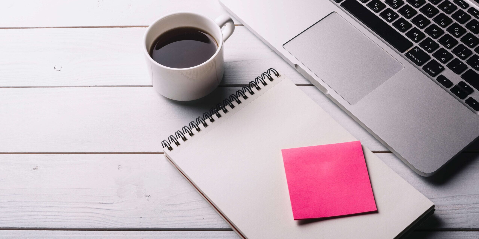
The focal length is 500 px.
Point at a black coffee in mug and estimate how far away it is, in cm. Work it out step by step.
Pixel: (183, 48)
Endpoints: (150, 51), (216, 44)
Size in pixels = sqrt((216 - 150)^2 + (51 - 44)^2) = 66 px
Real size ≈ 6.7 cm
Depth = focal length * real size / size in pixels = 500 * 6.7 / 66 = 50.8 cm
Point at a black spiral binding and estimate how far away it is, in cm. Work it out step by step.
Pixel: (219, 110)
Endpoints: (163, 147), (275, 71)
Size in pixels = sqrt((275 - 163)^2 + (147 - 71)^2) = 135 px
Real size ≈ 13.6 cm
Depth = focal length * real size / size in pixels = 500 * 13.6 / 135 = 50.4 cm
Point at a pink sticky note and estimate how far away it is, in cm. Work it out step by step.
Pixel: (328, 180)
Endpoints: (286, 172), (371, 189)
Size in pixels = sqrt((371 - 286)^2 + (189 - 172)^2) = 87 px
Real size ≈ 8.0 cm
Depth = focal length * real size / size in pixels = 500 * 8.0 / 87 = 46.0 cm
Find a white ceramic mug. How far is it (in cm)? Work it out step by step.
Pixel: (195, 74)
Endpoints: (171, 98), (204, 15)
Size in pixels = sqrt((204 - 171)^2 + (98 - 15)^2) = 89 px
Real size ≈ 8.7 cm
Depth = focal length * real size / size in pixels = 500 * 8.7 / 89 = 48.9 cm
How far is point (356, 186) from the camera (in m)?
0.461
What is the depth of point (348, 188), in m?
0.460
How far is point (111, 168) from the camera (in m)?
0.491
